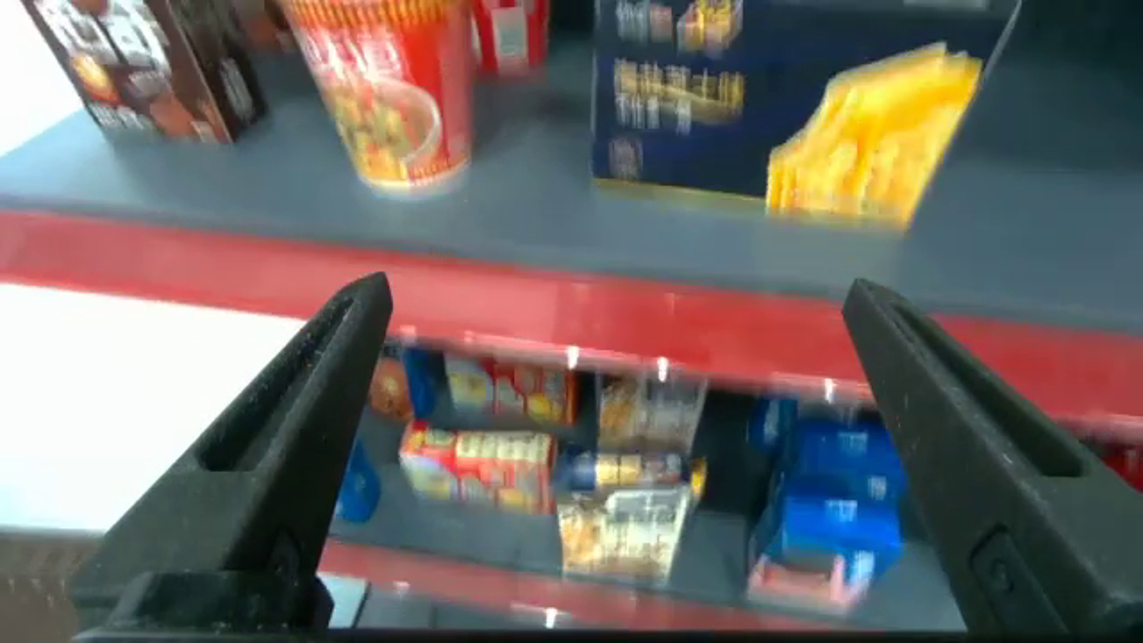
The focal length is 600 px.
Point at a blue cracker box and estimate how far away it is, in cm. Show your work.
Pixel: (783, 100)
Opposite edges: (593, 110), (963, 110)
Span in pixels = 963 − 593 = 370 px
True span ≈ 15.7 cm
Depth = focal length × true span ÷ span in pixels = 600 × 15.7 ÷ 370 = 25.5 cm
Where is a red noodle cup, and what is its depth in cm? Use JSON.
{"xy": [386, 47], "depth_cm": 25.0}
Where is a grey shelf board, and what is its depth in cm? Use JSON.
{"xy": [1018, 250], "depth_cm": 28.2}
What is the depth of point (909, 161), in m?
0.267
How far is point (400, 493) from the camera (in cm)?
61.3
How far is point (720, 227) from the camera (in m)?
0.287
